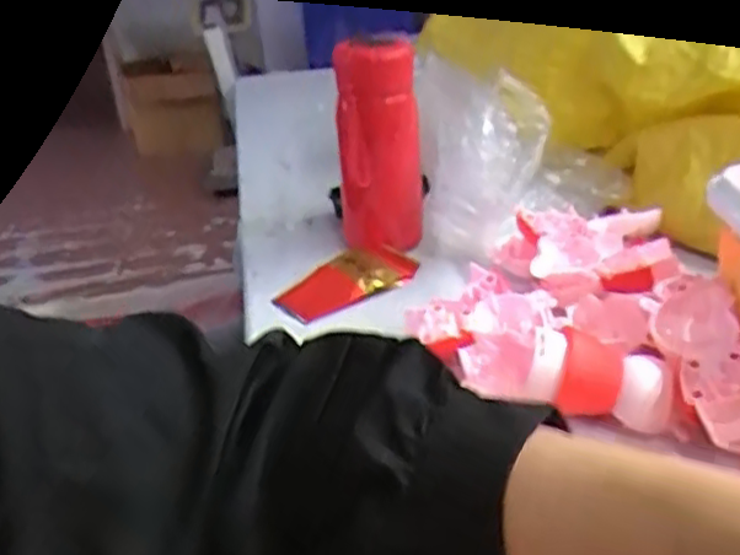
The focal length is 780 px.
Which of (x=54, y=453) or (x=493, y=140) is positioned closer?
(x=54, y=453)

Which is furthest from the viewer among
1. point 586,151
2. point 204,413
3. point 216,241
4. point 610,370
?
point 216,241

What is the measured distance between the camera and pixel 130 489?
0.918 feet

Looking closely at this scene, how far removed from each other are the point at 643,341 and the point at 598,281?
0.083 m

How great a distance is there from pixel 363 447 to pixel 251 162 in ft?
2.453

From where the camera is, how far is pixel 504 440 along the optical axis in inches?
9.61

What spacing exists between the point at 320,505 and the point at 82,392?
0.307ft

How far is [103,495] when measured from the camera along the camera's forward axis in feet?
0.898

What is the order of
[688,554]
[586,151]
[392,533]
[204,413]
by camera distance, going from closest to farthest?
1. [688,554]
2. [392,533]
3. [204,413]
4. [586,151]

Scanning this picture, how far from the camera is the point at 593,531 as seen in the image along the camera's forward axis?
19.6 cm

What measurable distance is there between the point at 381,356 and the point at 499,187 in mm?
400

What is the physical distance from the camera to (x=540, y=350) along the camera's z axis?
443mm

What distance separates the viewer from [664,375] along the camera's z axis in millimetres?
446

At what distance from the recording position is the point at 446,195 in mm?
646

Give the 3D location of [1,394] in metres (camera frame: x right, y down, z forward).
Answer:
(-0.120, 0.038, 0.254)

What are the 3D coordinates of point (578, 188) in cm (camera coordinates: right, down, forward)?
(19.6, -8.4, 73.0)

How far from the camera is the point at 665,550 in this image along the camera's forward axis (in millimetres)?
174

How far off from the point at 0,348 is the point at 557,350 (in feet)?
0.985

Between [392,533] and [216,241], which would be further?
[216,241]

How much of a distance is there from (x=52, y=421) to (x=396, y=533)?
12.3cm

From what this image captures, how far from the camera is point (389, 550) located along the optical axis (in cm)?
24.6

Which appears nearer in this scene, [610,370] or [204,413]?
[204,413]

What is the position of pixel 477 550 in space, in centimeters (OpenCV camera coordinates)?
(3.2, 8.0, 22.8)
